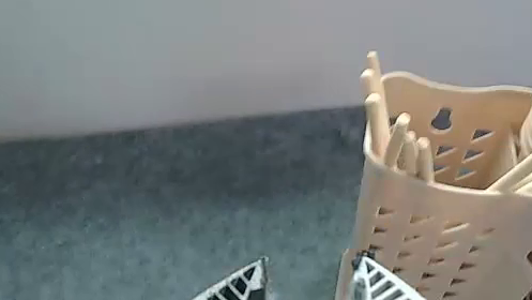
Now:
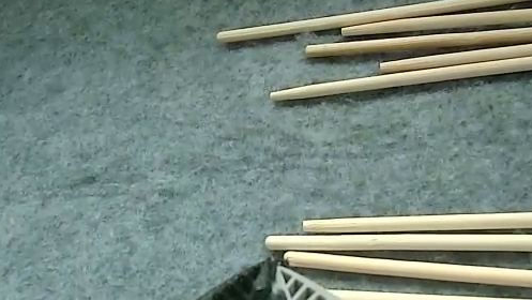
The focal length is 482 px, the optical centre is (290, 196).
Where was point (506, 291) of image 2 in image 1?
out of view
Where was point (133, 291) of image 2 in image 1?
out of view
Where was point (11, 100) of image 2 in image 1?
out of view
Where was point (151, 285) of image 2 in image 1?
out of view
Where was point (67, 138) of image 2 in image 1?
out of view
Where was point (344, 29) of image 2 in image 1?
out of view
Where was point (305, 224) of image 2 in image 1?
out of view
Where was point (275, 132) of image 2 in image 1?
out of view
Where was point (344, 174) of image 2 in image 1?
out of view
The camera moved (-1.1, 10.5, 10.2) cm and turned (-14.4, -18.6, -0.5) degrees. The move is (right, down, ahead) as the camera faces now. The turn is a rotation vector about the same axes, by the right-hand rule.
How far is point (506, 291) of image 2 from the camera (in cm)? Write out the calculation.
In image 1: out of view, so can't triangulate
Depth by eye ≈ 16.1 cm
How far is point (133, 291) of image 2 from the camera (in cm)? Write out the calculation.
In image 1: out of view, so can't triangulate
Depth by eye ≈ 19.6 cm
